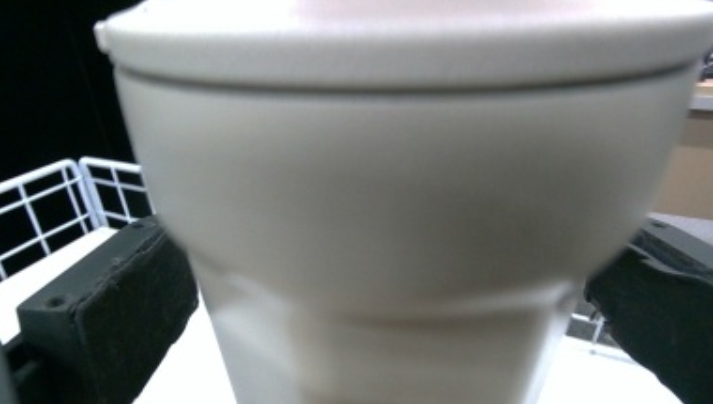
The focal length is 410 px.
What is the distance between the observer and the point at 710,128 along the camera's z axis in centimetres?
119.0

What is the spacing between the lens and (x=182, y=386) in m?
0.19

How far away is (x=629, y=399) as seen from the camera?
18.5 cm

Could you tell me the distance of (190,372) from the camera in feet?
0.66

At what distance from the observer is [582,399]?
0.611 feet

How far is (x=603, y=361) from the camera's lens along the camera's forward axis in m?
0.20

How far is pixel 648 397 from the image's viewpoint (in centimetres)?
18.6
